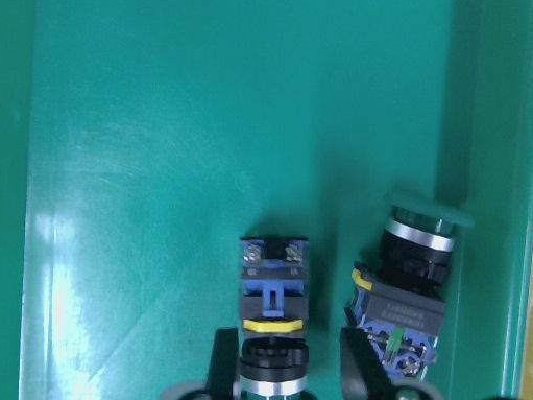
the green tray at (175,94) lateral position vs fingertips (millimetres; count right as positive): -49
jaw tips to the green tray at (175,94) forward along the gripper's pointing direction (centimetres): 8
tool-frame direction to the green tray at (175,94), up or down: up
